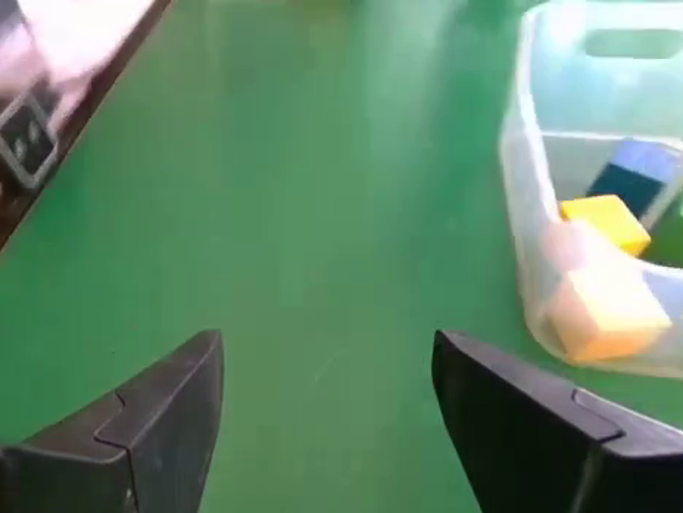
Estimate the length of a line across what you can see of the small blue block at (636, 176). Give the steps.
Physical size ≈ 2.9 cm
Endpoints: (611, 159), (659, 192)
Size in the image = √((659 − 611)² + (192 − 159)²) = 58 px
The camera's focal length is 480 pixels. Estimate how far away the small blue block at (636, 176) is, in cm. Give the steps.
Distance from the camera = focal length × physical size / size in the image = 480 × 2.9 / 58 = 24.0 cm
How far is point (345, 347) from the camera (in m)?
0.234
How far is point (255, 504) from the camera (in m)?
0.192
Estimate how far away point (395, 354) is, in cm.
23.0
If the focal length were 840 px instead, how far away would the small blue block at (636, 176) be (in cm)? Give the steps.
Distance from the camera = focal length × physical size / size in the image = 840 × 2.9 / 58 = 42.0 cm
